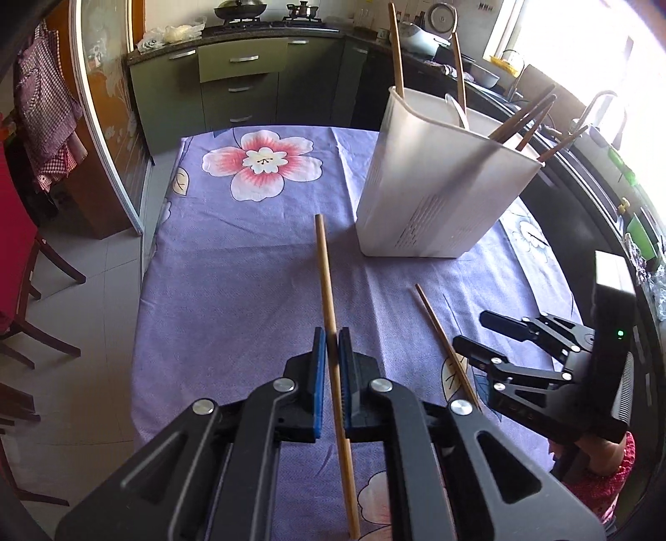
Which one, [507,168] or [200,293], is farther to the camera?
[200,293]

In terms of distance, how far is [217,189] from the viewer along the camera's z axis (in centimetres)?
28.5

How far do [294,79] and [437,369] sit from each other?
5.497ft

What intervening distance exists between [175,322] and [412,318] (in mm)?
221

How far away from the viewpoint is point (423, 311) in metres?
0.241

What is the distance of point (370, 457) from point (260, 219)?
0.837ft

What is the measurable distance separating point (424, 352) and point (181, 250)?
10.26 inches

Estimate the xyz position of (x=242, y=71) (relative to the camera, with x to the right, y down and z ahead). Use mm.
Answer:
(-476, -1086, 1001)

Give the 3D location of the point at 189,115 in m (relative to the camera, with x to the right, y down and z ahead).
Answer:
(-0.853, -0.958, 1.159)

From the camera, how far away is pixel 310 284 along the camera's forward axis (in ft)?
0.781

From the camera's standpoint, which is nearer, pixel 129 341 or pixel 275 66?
pixel 129 341

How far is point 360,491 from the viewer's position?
5.79 inches

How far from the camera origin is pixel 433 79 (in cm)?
75.2

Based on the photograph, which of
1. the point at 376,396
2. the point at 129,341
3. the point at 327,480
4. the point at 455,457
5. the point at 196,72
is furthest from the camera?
the point at 196,72

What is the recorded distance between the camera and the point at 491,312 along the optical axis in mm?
212

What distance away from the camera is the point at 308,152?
34.9 centimetres

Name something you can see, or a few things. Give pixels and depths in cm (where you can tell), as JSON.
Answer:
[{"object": "purple floral tablecloth", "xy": [233, 283], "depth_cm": 22.5}, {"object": "sink", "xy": [597, 153]}, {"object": "tiled floor", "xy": [83, 291]}, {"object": "light wooden chopstick", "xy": [325, 266]}, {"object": "white slotted utensil holder", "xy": [441, 183], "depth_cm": 17.4}]

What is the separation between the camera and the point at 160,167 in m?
1.326
